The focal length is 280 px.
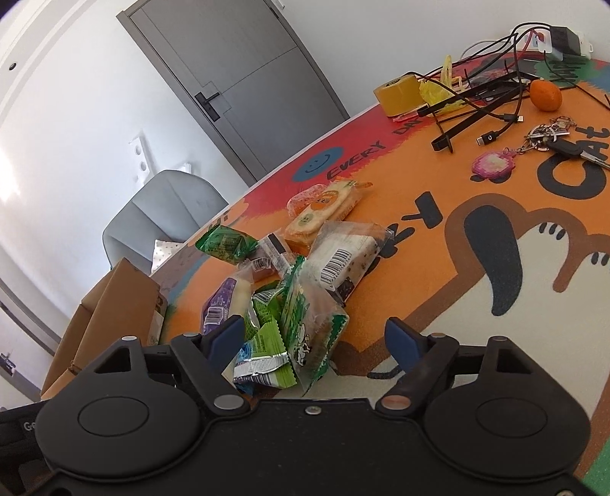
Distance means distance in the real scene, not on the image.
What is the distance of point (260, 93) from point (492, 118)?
68.54 inches

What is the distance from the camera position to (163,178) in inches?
36.75

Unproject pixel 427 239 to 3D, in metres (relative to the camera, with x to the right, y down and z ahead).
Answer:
(0.087, -0.010, 0.204)

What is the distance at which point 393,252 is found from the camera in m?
0.215

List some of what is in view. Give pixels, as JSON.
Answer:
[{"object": "green-and-clear packet", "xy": [309, 324]}]

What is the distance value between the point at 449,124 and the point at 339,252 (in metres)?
0.248

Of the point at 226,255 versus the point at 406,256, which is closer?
the point at 406,256

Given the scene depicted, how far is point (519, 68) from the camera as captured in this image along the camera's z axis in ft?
1.026

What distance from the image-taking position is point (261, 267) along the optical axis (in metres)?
0.277

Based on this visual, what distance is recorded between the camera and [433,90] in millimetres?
333

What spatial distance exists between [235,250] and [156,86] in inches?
72.77

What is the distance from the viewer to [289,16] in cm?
133.7

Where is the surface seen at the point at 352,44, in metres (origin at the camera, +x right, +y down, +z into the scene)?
(0.183, -0.982, 1.084)

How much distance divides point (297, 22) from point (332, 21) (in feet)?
1.540

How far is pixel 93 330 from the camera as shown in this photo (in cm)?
22.7

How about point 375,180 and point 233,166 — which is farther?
point 233,166

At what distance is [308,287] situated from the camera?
175mm

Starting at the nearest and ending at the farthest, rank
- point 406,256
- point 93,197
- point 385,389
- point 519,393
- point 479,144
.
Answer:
1. point 519,393
2. point 385,389
3. point 406,256
4. point 479,144
5. point 93,197
